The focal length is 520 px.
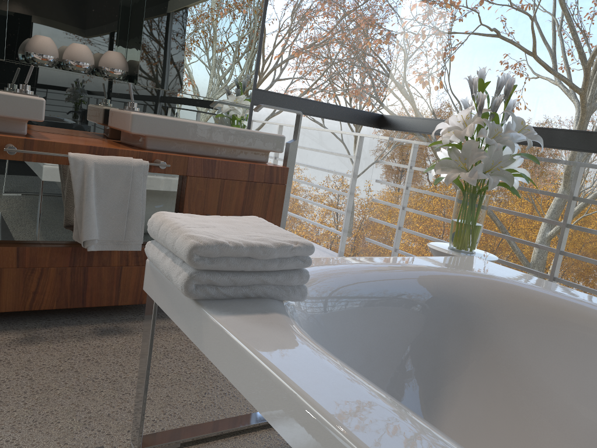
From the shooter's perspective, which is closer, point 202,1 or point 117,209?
point 117,209

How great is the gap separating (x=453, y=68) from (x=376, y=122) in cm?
242

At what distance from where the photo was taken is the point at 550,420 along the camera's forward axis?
1.47 m

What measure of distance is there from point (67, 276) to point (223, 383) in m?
0.77

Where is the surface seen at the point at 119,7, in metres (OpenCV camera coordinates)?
(-0.88, -1.04, 2.55)

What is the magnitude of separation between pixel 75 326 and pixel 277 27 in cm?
407

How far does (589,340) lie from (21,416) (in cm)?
161

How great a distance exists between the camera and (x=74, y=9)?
8.01ft

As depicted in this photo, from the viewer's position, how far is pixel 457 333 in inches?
64.7

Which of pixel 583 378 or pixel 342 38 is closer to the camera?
pixel 583 378

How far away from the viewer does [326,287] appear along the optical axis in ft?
4.65

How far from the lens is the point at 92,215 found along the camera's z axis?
1917mm

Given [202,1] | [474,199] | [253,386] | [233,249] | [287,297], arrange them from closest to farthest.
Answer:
[253,386], [233,249], [287,297], [474,199], [202,1]

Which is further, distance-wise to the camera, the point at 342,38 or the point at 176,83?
the point at 342,38

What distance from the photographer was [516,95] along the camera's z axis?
4648mm

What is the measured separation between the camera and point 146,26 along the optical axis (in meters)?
2.41

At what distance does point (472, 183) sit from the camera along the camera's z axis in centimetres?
205

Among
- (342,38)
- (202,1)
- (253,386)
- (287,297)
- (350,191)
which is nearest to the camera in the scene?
(253,386)

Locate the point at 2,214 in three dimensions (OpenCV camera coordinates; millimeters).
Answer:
(-1087, -16, 1896)

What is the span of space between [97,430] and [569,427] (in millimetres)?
1302

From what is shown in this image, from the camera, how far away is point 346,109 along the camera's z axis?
3.20 metres

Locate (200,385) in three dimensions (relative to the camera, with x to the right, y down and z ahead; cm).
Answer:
(-33, 56, 173)

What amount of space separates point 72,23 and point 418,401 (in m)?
2.24
